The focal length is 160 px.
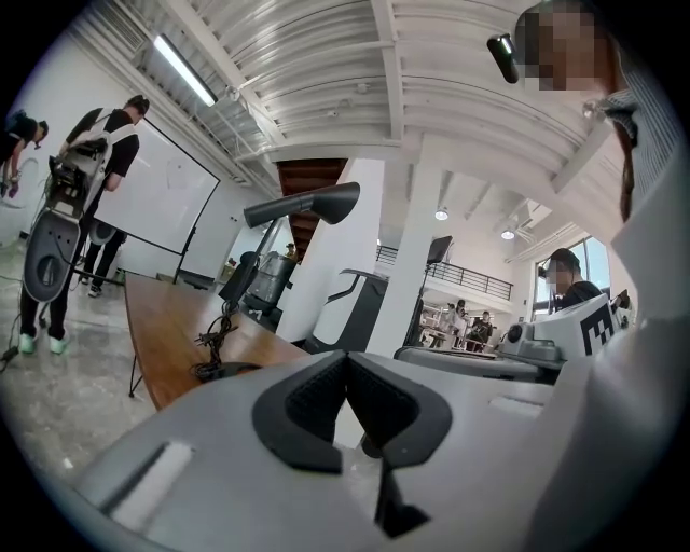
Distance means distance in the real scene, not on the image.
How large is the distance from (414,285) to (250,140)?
10.970 ft

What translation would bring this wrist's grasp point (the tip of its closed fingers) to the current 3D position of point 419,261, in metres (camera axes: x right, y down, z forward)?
(0.516, -0.138, 0.973)

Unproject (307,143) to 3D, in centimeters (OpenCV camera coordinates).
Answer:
(-48.8, -168.9, 176.0)

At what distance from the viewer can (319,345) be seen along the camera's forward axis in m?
1.561

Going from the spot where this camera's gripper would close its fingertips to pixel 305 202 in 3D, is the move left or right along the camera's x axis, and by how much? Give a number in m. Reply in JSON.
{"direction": "left", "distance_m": 0.106}

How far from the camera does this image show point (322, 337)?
5.181ft

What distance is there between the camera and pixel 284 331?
144.3cm

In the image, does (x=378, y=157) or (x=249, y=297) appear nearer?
(x=378, y=157)

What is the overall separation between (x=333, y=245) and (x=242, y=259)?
3.261 feet

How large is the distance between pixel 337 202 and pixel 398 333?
910mm

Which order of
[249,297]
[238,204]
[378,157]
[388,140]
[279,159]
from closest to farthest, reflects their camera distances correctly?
[388,140] < [378,157] < [279,159] < [249,297] < [238,204]

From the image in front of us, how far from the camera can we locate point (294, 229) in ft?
11.083

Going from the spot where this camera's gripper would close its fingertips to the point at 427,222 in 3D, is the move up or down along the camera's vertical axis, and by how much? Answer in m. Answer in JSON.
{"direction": "up", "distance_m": 0.442}

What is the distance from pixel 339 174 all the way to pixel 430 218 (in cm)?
169.5

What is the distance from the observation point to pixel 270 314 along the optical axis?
96.10 inches

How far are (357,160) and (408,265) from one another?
5.152 ft

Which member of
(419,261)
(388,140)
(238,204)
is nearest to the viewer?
(419,261)

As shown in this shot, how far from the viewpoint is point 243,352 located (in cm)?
49.4

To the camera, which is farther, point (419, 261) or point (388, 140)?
point (388, 140)

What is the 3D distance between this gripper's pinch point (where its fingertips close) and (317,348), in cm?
163.7

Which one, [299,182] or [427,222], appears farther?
[299,182]

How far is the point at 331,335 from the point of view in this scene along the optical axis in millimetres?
1549

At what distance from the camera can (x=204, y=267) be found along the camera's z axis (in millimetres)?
3001

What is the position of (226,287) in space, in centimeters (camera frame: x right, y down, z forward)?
(-117.3, 13.7, 140.3)

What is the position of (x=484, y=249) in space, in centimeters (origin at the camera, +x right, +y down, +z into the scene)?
(533.6, -91.9, 509.3)

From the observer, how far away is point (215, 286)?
3.069 m

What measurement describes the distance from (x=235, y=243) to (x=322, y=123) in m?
3.512
